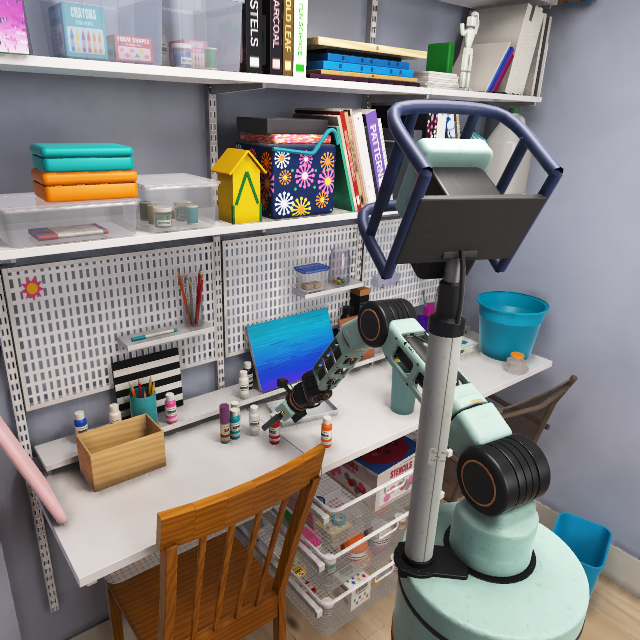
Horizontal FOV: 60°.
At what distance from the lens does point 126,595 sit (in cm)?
169.2

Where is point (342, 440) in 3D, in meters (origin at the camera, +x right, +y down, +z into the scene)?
(0.070, 0.375, 1.718)

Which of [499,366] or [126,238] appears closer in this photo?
[126,238]

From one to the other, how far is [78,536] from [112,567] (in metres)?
0.133

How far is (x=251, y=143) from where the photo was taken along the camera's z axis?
154.0 cm

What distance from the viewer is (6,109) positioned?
1.315 m

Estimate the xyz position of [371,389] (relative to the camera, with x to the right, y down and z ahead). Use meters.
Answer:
(0.190, 0.257, 2.041)

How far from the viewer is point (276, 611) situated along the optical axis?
171.4 centimetres

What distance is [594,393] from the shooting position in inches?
90.73

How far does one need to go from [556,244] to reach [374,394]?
1.026 m

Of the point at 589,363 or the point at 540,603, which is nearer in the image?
the point at 540,603

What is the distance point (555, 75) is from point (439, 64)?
0.597 meters

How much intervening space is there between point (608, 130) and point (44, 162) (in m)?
1.921

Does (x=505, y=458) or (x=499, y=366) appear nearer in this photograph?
(x=505, y=458)

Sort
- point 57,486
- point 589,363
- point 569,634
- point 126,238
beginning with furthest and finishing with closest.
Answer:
point 589,363
point 57,486
point 126,238
point 569,634

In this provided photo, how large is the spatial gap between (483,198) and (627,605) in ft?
7.536

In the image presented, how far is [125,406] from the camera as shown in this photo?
1687mm

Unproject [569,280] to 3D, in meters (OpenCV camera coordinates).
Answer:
(1.035, -0.164, 2.292)

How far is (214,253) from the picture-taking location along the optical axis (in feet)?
5.767

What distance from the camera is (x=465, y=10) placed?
7.121 ft

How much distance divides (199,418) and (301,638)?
100.1cm

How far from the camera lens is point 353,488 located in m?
1.995

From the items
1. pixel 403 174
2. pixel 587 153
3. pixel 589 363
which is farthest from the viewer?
pixel 589 363
